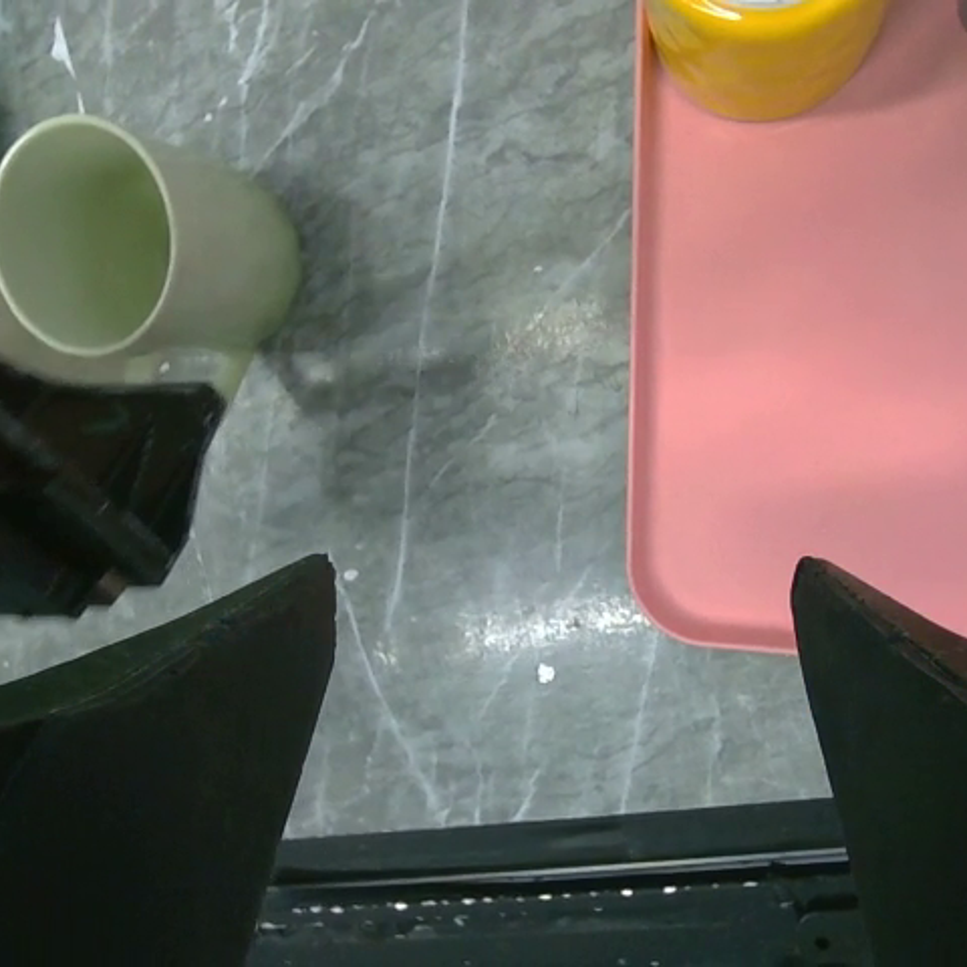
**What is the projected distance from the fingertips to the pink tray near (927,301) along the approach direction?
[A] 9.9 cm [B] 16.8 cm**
[B]

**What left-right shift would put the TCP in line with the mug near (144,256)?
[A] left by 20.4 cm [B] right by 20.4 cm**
[A]

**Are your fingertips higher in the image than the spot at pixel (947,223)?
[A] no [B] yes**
[A]

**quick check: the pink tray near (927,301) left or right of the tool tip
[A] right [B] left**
[A]

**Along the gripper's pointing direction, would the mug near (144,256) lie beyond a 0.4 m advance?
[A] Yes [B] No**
[B]

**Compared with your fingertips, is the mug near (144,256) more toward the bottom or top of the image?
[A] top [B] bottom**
[A]

